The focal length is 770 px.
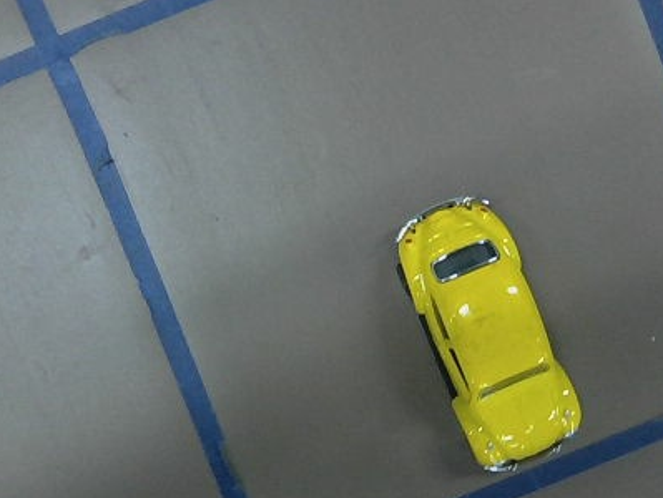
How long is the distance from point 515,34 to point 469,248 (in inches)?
3.73

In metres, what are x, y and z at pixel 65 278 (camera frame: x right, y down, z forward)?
(-0.109, 0.012, 0.321)

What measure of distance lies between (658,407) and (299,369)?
0.505 ft

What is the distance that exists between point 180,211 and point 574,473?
20.0 cm

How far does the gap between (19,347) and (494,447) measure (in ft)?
0.65

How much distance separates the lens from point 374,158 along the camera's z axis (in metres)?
0.32

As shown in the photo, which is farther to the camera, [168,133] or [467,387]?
[168,133]

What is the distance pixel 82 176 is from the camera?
320 mm

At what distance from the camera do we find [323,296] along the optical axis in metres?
0.32

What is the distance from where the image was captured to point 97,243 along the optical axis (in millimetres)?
321

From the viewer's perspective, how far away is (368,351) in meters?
0.32

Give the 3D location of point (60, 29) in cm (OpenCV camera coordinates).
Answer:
(-10.9, -8.9, 31.8)

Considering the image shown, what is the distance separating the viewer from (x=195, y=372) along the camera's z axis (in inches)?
12.68

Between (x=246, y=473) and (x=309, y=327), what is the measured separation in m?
0.07

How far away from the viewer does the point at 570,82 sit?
31.8 cm

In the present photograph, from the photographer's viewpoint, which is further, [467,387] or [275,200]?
[275,200]

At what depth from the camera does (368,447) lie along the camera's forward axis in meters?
0.32

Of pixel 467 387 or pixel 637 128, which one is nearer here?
pixel 467 387

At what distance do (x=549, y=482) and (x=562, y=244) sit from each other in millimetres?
102

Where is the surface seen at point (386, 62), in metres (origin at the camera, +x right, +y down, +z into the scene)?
(0.023, -0.077, 0.318)

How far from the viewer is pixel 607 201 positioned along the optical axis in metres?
0.32
